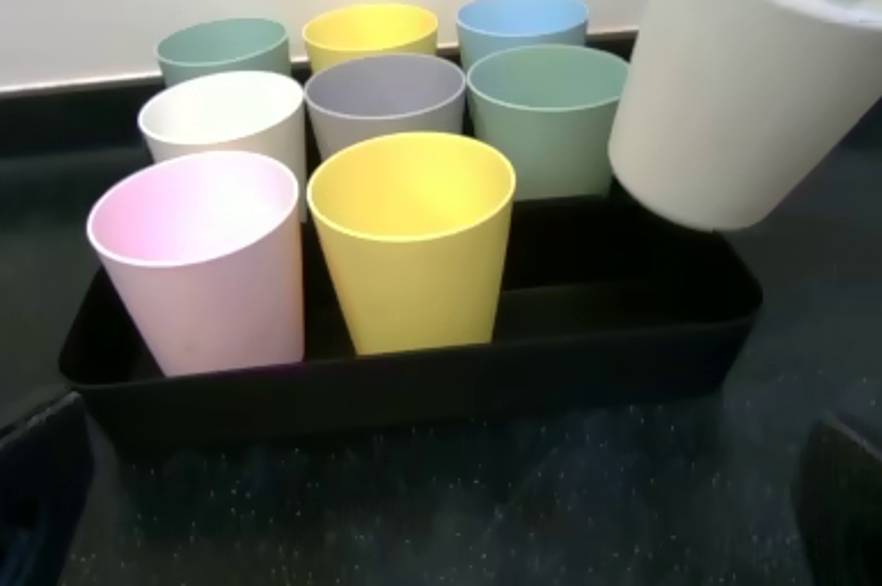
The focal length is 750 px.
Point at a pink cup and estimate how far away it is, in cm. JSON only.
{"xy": [202, 262], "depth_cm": 23.4}
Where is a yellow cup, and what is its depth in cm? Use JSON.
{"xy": [408, 239], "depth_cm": 23.1}
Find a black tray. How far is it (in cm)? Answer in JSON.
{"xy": [420, 385], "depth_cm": 26.9}
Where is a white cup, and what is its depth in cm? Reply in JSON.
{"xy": [764, 56], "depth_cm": 19.3}
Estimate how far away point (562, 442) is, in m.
0.275
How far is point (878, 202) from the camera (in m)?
0.392
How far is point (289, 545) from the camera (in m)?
0.247
